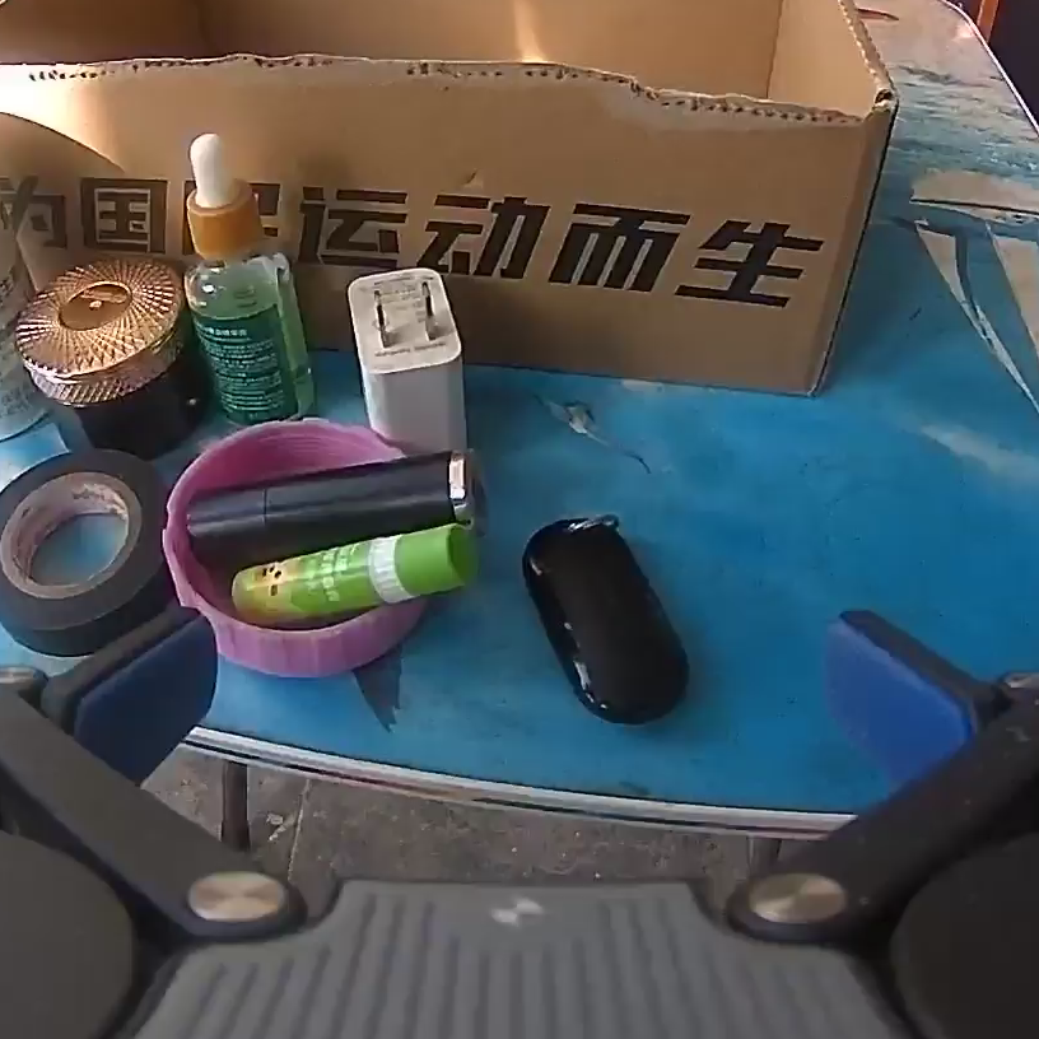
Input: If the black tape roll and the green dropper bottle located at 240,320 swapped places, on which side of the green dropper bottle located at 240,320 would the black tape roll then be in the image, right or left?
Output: right
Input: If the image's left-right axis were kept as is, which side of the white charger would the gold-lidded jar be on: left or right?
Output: left
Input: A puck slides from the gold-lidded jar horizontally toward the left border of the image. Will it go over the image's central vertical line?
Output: no
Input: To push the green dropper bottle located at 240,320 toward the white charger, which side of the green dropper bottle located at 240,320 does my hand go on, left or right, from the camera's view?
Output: left
